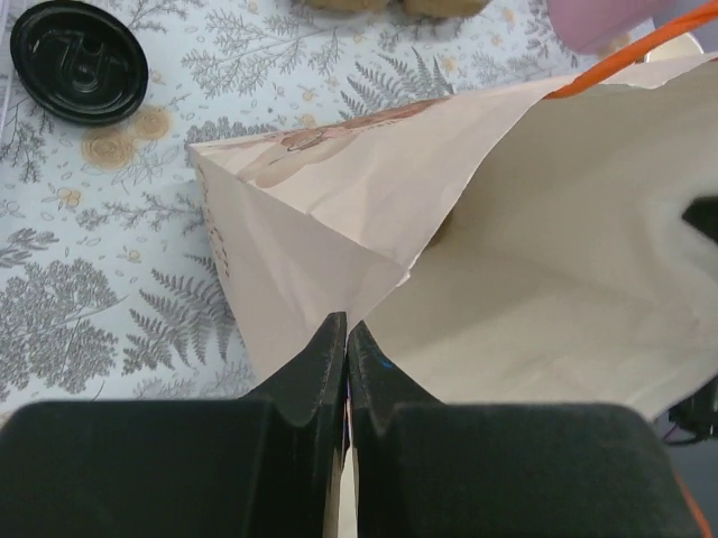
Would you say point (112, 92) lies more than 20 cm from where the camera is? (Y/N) Y
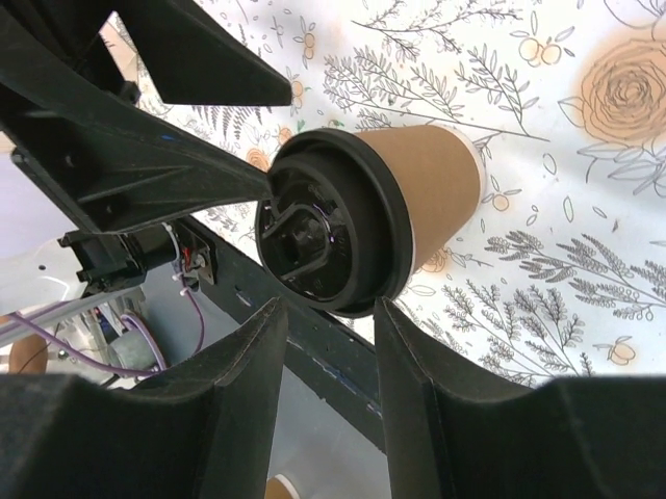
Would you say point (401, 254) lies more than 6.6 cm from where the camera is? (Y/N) Y
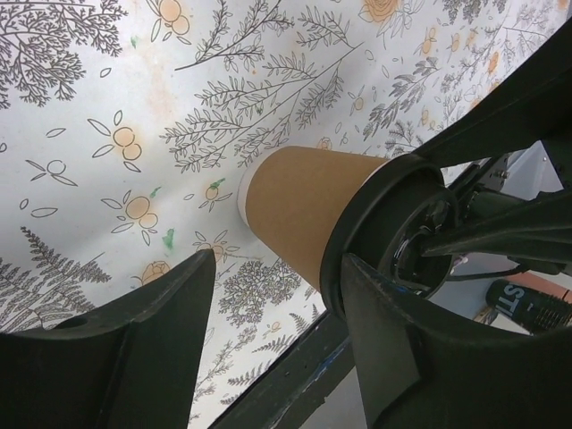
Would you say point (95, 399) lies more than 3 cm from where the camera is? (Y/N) Y
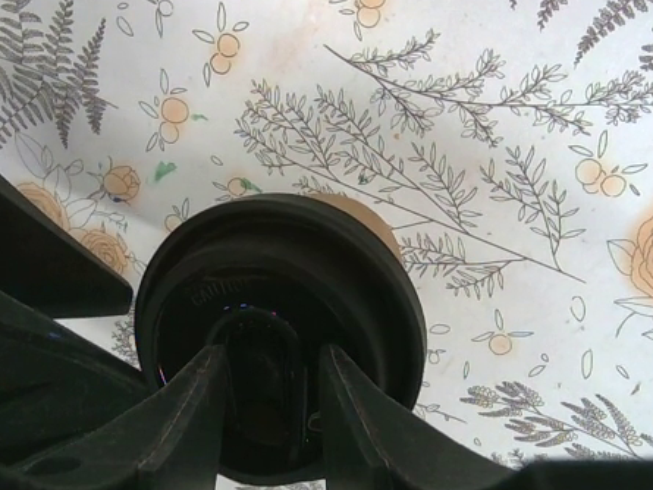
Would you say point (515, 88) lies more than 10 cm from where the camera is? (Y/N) Y
